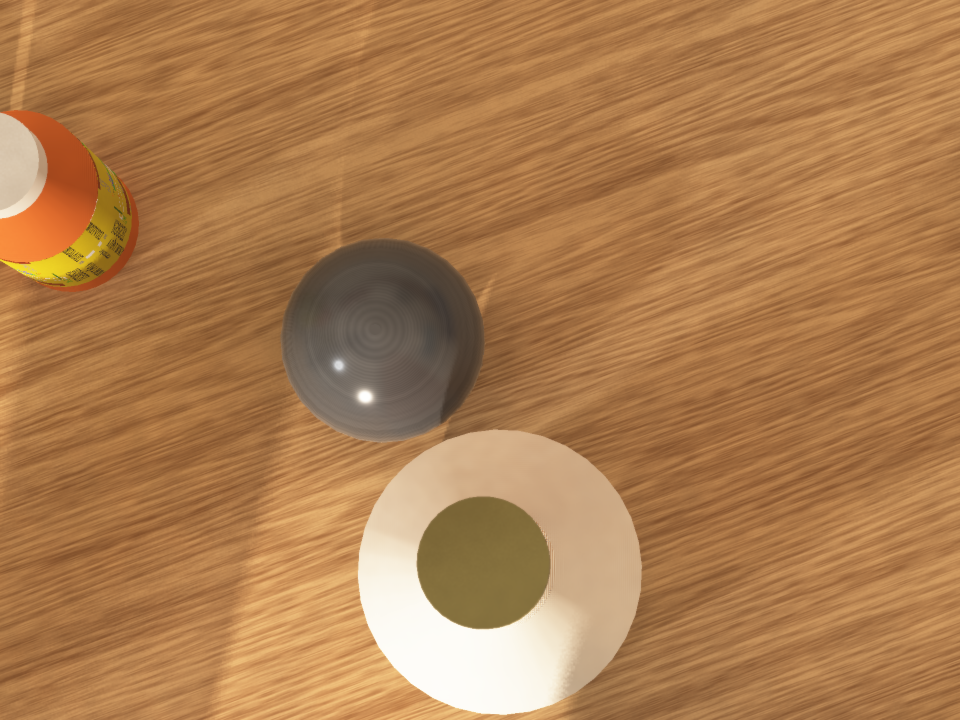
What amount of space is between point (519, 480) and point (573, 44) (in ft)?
0.89

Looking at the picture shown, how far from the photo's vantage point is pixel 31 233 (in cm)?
82.5

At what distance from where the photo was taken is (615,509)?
719 millimetres

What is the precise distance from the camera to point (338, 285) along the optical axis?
2.825 feet

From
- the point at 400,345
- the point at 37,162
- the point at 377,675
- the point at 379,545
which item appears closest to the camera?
the point at 379,545

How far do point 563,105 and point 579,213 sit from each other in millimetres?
38

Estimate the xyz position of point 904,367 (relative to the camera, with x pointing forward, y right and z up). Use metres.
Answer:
(0.912, 0.143, -0.003)

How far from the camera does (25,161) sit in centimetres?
79.7

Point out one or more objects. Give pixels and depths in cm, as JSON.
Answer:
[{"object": "ball", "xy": [382, 340], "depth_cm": 85.3}]

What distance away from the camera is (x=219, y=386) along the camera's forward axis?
92.1 centimetres

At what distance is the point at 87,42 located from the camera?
0.93m

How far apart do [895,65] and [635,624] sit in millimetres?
209

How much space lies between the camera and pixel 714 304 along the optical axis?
917 mm

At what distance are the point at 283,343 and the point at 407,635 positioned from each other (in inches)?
7.66

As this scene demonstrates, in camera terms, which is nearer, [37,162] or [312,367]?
[37,162]

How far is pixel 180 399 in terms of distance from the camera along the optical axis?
3.021 feet

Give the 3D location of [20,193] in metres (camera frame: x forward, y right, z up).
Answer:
(0.797, -0.135, 0.049)

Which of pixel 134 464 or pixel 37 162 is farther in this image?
pixel 134 464
